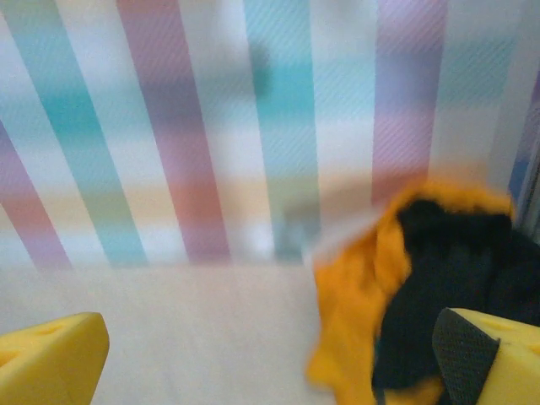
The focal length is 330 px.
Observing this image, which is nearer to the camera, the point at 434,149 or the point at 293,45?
the point at 293,45

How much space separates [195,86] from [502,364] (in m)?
0.50

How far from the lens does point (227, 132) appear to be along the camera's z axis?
1.734 ft

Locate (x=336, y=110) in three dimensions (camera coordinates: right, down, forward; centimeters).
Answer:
(10.5, -13.9, 49.7)

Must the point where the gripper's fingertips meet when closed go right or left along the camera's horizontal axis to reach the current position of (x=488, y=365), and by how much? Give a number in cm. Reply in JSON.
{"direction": "right", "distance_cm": 4.7}

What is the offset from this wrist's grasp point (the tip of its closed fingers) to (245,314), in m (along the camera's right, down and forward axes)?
(-0.034, 0.134, 0.414)

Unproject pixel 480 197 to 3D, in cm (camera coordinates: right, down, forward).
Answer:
(30.3, -0.8, 46.4)

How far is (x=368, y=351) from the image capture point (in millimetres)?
321

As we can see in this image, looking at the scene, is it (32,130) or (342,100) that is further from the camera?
(32,130)

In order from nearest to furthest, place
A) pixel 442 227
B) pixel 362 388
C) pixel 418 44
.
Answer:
pixel 362 388 < pixel 442 227 < pixel 418 44

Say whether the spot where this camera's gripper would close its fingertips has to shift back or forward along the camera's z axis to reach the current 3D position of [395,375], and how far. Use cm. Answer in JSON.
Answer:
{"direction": "forward", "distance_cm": 18.7}

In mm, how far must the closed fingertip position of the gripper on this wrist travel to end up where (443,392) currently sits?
259

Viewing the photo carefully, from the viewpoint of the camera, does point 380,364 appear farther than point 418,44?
No

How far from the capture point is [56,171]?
1.951ft

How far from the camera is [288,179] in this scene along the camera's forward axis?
55.9 centimetres

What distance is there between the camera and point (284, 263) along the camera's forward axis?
602 millimetres

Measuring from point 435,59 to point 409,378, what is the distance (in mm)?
403

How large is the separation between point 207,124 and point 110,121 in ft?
0.53

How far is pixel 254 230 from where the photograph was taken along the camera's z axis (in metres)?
0.62

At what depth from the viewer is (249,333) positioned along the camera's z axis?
47.4cm

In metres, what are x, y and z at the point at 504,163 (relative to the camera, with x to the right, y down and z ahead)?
(0.374, -0.063, 0.513)

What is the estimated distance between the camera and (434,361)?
0.27 m

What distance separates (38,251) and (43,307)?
0.559 feet

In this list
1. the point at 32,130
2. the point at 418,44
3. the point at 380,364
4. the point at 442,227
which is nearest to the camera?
the point at 380,364

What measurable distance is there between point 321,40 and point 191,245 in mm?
424

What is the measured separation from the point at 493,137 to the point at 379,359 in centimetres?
39.4

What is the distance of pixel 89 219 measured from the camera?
0.64 meters
